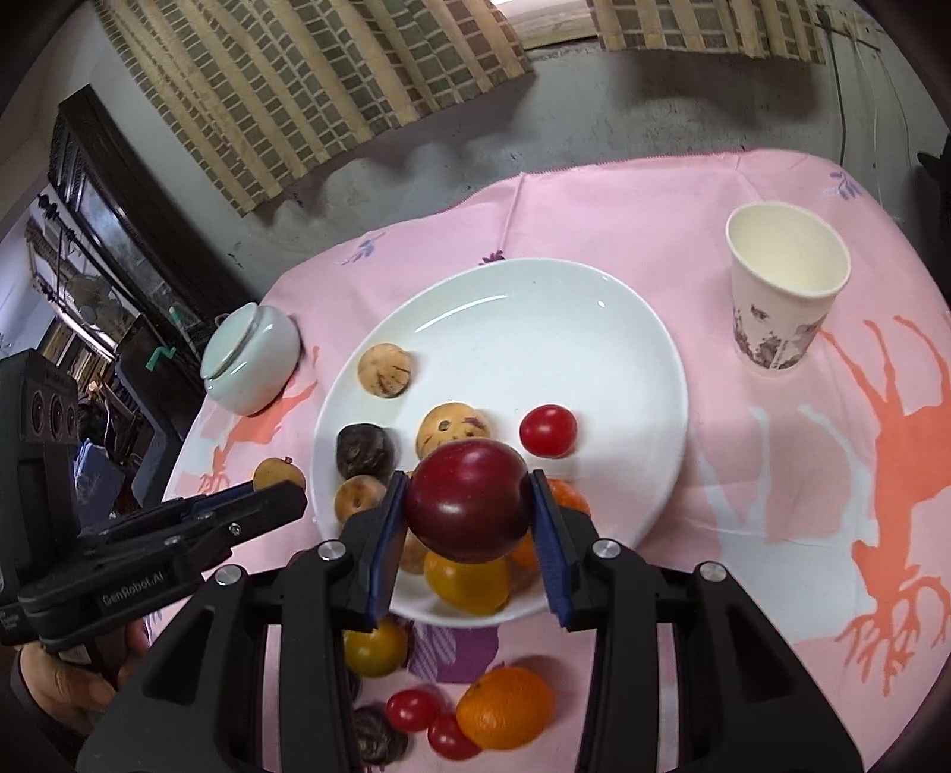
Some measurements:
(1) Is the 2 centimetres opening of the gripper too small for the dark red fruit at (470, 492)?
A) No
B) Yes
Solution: B)
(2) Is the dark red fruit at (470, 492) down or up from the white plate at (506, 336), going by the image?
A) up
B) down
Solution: B)
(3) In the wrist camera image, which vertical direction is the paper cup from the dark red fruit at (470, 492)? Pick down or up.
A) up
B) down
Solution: A)
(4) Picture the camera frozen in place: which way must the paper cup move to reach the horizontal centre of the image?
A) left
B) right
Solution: A)
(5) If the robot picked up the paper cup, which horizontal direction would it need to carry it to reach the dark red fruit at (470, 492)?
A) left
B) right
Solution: A)
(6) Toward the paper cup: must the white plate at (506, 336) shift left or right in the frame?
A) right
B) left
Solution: A)
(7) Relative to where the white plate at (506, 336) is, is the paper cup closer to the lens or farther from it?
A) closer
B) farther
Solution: A)
